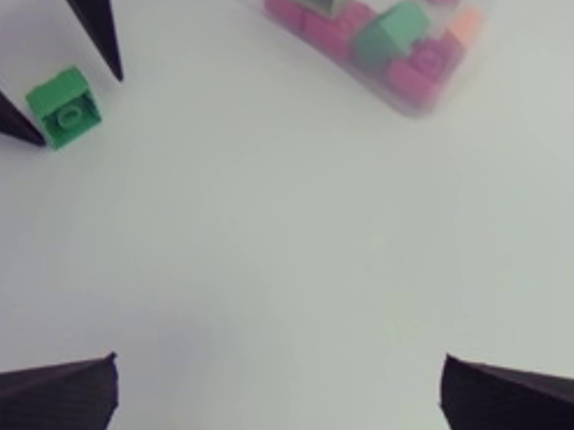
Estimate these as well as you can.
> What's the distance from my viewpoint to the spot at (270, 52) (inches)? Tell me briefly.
It's about 12.0 inches away.
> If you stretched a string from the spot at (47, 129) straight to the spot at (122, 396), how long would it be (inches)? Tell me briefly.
My estimate is 5.6 inches.
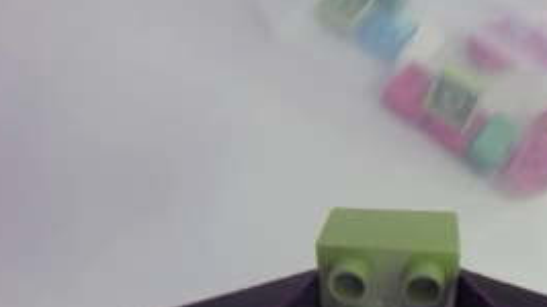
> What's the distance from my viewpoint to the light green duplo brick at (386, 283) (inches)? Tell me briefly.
It's about 3.6 inches away.
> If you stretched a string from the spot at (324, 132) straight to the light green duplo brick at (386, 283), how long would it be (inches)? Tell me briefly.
My estimate is 8.9 inches.
